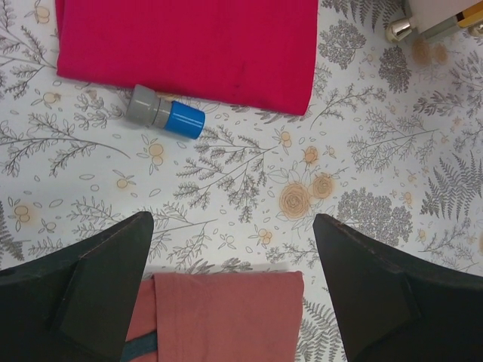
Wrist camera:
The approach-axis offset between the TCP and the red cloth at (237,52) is 7.7in.
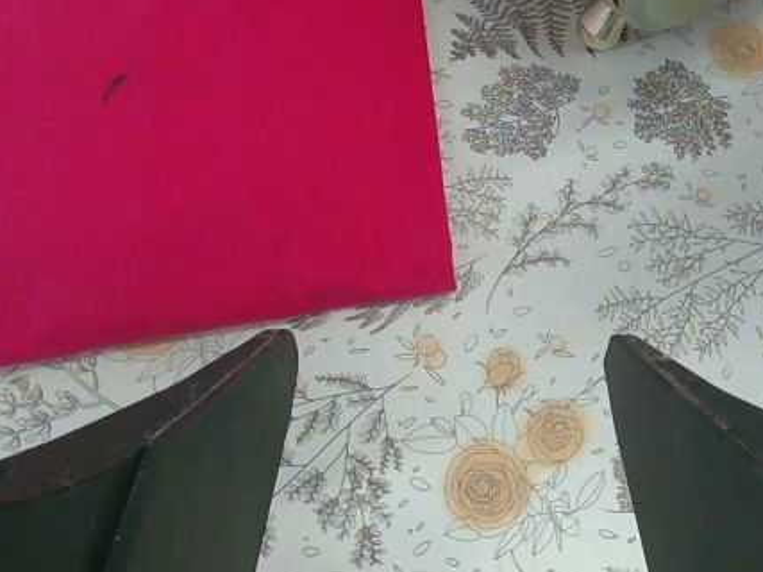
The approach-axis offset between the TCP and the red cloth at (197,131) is 7.6in.
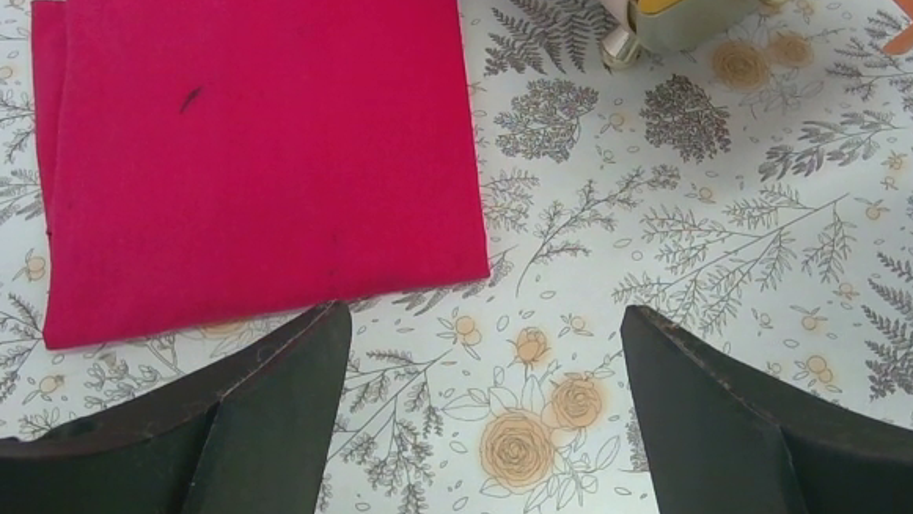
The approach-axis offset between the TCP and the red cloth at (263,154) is 7.1in.
